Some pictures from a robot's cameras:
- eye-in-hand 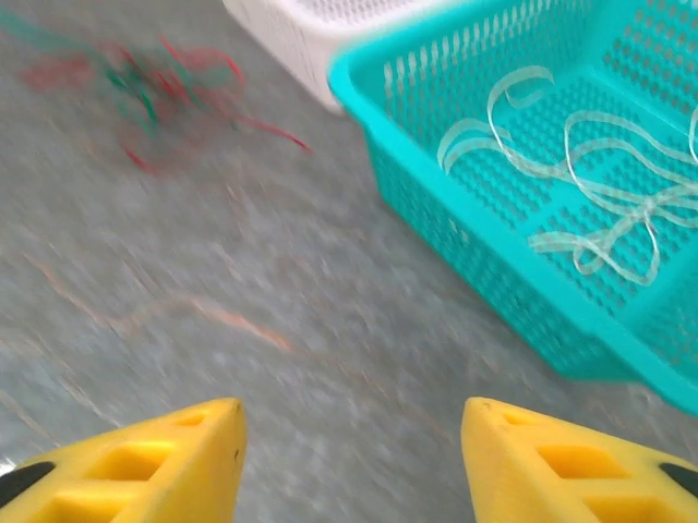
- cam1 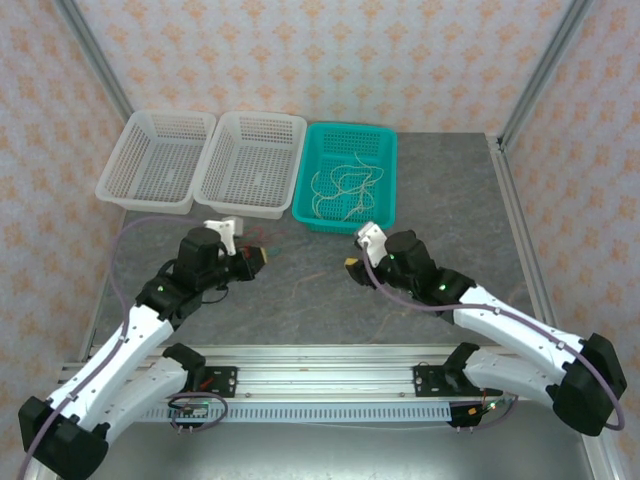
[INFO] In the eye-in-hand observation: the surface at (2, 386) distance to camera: 24.1 centimeters
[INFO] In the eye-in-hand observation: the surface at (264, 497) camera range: 22.3 centimeters
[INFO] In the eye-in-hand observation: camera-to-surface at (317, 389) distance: 25.3 centimeters
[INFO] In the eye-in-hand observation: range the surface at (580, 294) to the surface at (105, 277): 27.9 centimeters
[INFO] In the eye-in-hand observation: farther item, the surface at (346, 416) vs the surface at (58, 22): The surface at (58, 22)
